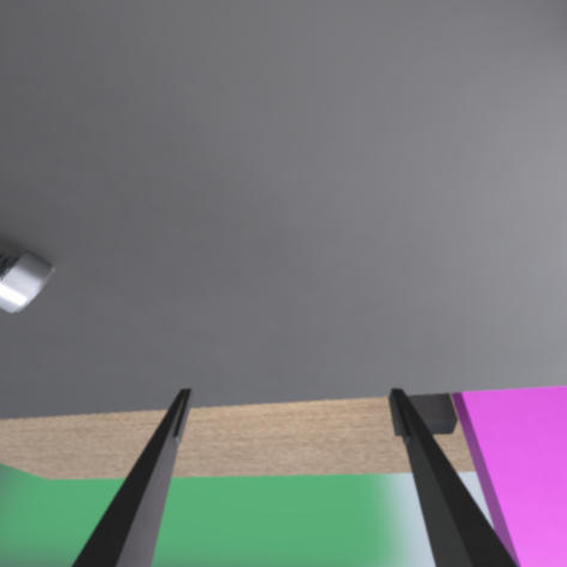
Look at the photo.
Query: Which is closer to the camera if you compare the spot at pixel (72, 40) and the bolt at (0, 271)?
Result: The spot at pixel (72, 40), I think.
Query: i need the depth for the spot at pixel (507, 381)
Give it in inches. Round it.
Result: Somewhere near 10 inches.
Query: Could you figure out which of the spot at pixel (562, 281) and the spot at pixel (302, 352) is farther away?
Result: The spot at pixel (302, 352) lies farther out.
